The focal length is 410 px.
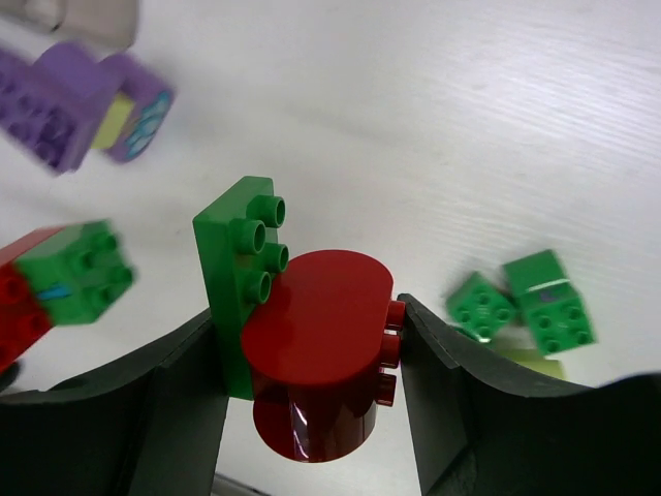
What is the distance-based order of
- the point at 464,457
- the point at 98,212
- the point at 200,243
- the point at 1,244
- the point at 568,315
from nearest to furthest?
the point at 464,457 → the point at 200,243 → the point at 568,315 → the point at 98,212 → the point at 1,244

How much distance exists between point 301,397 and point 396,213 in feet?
0.601

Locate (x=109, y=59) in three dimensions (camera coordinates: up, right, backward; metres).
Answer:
(0.110, -0.128, -0.232)

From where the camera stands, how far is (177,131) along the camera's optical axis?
278 mm

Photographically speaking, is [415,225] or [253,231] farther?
[415,225]

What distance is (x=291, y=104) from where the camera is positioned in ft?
0.846

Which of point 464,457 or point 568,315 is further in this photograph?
point 568,315

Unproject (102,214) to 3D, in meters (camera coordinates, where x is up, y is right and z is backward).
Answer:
(0.028, -0.175, -0.309)

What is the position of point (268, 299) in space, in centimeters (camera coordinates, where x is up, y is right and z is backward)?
(-1.5, -2.0, -12.6)

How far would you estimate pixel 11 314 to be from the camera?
0.458 feet

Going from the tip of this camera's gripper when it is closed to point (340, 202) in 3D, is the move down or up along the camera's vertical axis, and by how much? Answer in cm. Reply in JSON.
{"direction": "up", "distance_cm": 5.1}

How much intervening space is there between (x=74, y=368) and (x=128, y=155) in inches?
8.55

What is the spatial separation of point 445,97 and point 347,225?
0.099 meters

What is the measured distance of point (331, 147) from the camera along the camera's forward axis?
0.261 metres

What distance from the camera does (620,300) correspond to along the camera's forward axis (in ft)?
0.837

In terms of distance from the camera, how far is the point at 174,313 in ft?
1.065

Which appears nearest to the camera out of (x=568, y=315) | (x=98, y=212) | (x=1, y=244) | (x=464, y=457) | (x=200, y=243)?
(x=464, y=457)

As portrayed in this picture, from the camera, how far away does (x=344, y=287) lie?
13.1 centimetres

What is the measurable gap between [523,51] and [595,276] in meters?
0.143

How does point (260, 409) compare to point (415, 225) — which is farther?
point (415, 225)

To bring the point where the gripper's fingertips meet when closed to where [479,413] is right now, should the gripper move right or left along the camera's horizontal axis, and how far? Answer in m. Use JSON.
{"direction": "right", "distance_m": 0.028}

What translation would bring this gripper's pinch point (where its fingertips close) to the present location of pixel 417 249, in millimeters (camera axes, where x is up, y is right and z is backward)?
(20, 62, -121)

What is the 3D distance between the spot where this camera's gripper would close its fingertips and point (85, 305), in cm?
8.7

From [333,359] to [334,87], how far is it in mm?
194

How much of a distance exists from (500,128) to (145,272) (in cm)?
27.3

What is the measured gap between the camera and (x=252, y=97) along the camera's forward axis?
0.261 metres

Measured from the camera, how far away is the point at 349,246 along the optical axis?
0.916ft
